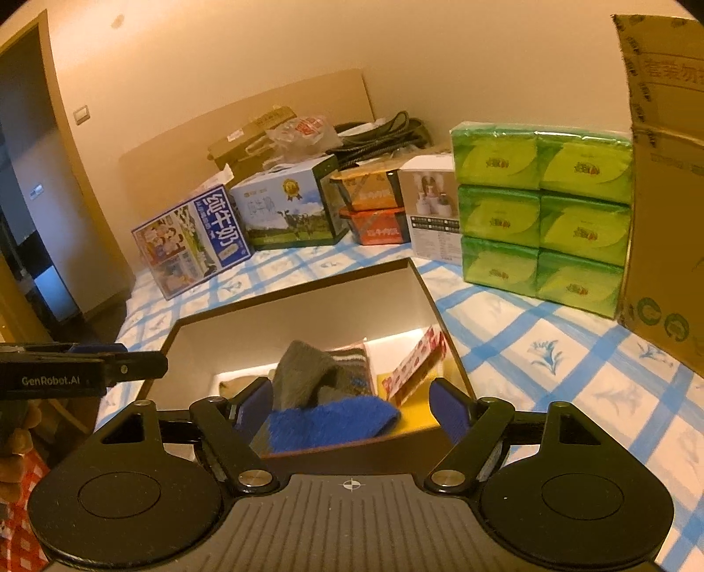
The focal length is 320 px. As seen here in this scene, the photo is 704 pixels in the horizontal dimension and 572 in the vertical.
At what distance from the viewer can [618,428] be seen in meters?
0.238

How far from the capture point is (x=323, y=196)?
73.0 cm

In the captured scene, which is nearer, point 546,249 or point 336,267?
point 546,249

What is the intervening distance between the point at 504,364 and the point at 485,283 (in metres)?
0.173

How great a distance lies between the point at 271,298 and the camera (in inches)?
16.54

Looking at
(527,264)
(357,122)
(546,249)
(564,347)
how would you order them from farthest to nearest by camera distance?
(357,122), (527,264), (546,249), (564,347)

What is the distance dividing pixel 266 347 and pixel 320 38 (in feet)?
5.495

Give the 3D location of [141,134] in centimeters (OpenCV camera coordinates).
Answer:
(-101.4, -82.2, 120.0)

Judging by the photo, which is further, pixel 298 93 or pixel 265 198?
pixel 298 93

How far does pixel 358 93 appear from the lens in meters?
1.503

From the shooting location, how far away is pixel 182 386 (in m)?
0.396

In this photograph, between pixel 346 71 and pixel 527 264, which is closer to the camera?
pixel 527 264

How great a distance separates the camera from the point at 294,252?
0.820 meters

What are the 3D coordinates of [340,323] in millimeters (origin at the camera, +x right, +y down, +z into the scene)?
(-14, 26, 446)

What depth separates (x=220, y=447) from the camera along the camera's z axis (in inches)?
2.68

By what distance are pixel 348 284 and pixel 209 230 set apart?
55.9cm

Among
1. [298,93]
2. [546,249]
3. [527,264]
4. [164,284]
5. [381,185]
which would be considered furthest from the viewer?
[298,93]

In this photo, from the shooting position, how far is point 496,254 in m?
0.458

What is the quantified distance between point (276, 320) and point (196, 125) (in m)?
1.334

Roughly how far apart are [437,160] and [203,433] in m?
0.564

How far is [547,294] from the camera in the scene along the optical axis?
42.1 centimetres

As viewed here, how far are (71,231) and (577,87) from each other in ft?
10.843

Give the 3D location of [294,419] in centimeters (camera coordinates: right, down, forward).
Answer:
(-5.3, 10.7, 29.0)
